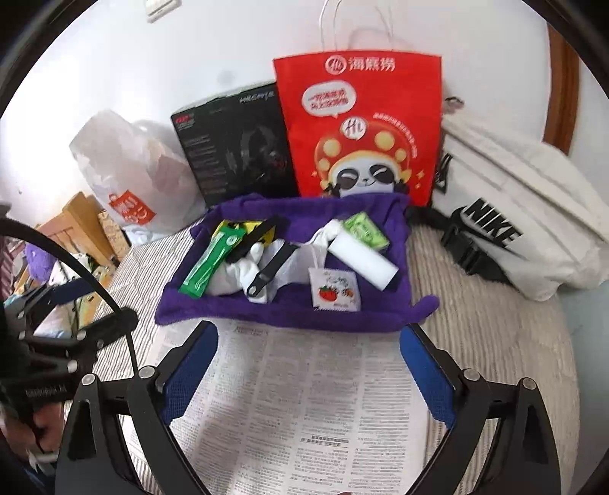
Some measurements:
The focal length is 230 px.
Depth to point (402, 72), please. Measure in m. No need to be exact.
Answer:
0.22
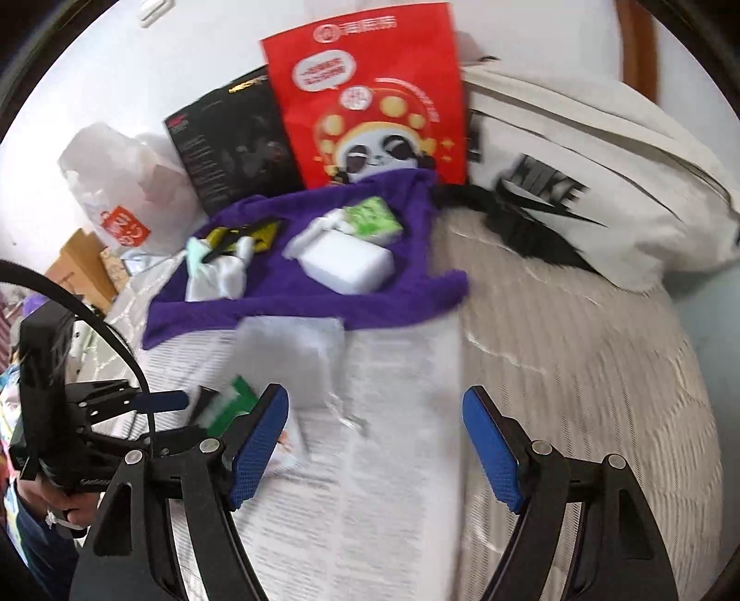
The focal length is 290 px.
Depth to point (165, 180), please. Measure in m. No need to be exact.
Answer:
0.35
